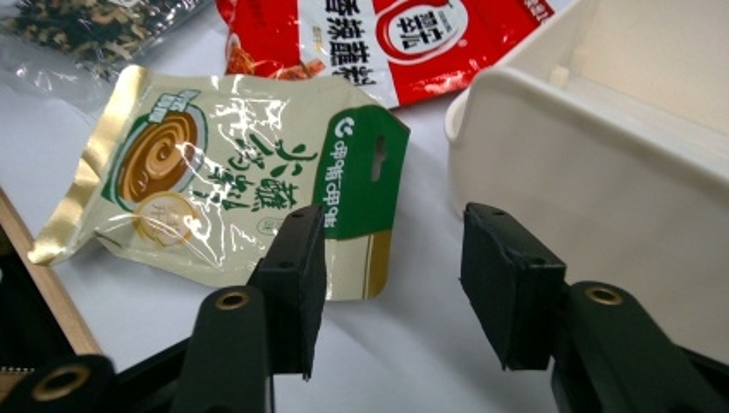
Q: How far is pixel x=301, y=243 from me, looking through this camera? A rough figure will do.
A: about 3in
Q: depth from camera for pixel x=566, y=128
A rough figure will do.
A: about 4in
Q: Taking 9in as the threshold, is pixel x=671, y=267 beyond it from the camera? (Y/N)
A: N
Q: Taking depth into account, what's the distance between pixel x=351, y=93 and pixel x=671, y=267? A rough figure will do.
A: about 6in
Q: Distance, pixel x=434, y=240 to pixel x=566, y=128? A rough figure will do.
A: about 4in
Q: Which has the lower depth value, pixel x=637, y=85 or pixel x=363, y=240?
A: pixel x=363, y=240
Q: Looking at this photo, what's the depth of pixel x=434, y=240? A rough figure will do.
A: about 7in
